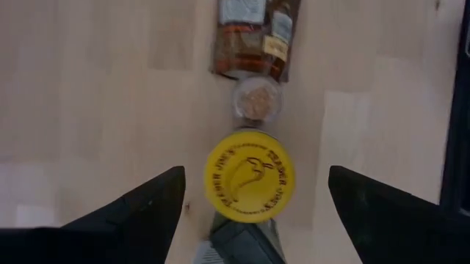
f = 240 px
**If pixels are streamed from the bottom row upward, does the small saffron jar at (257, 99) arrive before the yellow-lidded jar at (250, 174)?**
no

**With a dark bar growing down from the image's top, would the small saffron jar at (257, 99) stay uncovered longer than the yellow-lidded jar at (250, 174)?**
no

